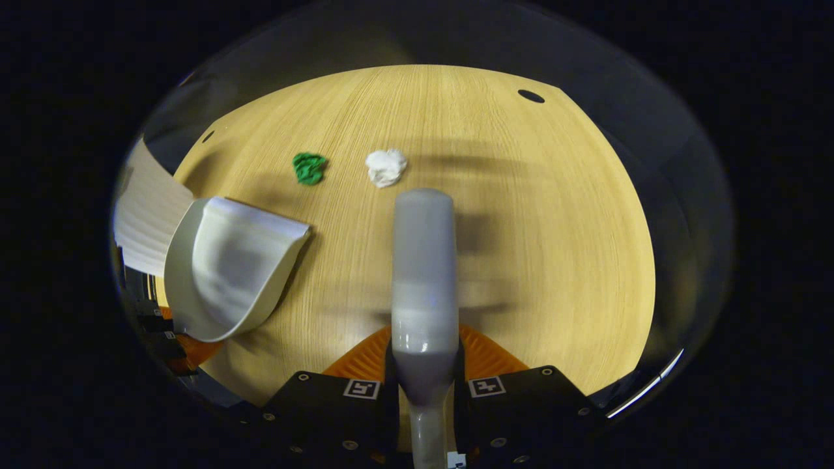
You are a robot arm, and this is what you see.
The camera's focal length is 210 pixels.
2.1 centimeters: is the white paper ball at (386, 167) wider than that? yep
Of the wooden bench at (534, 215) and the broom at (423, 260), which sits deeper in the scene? the wooden bench
